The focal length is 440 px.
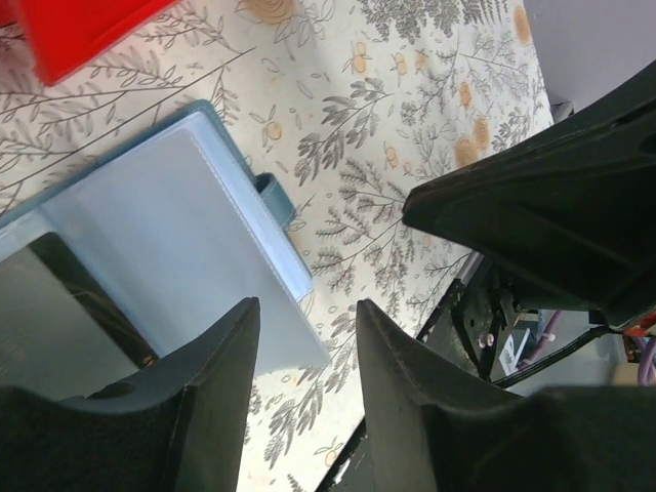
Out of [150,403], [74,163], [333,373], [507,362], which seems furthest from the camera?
[507,362]

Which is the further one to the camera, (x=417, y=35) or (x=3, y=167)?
(x=417, y=35)

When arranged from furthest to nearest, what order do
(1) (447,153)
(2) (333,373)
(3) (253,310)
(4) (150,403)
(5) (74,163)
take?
1. (1) (447,153)
2. (2) (333,373)
3. (5) (74,163)
4. (3) (253,310)
5. (4) (150,403)

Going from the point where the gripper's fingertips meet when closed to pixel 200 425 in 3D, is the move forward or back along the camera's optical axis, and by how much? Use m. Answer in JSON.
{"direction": "back", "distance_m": 0.077}

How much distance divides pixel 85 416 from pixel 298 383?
0.634ft

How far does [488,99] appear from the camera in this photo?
1.339 ft

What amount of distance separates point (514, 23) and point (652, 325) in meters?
0.41

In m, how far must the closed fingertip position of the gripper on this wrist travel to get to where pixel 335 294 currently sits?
0.10

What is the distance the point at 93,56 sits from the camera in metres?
0.14

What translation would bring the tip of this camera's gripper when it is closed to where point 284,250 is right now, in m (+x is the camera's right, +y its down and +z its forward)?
(-0.014, -0.018, 0.054)

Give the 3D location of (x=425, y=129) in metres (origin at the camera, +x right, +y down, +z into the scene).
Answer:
(0.072, -0.086, 0.328)

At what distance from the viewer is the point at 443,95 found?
349 millimetres

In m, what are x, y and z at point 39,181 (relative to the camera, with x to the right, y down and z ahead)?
(-0.099, -0.022, 0.147)

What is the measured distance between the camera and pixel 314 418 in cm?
23.3

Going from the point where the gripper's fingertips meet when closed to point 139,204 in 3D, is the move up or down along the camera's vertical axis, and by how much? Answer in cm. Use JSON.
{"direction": "up", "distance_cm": 3.6}

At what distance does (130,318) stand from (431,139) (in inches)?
9.94

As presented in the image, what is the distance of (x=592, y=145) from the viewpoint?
0.455ft

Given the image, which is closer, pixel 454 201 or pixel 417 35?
pixel 454 201

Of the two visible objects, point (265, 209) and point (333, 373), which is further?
point (333, 373)

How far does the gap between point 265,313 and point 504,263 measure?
9.3 cm

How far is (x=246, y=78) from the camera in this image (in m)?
0.21

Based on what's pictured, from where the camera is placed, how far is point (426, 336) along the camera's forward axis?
0.31m

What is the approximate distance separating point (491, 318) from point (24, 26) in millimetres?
351

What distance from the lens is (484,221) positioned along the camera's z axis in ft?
0.53

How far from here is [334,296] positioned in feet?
0.82

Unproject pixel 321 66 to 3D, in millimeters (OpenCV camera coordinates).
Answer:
(-4, -102, 252)

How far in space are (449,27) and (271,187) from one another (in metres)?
0.26
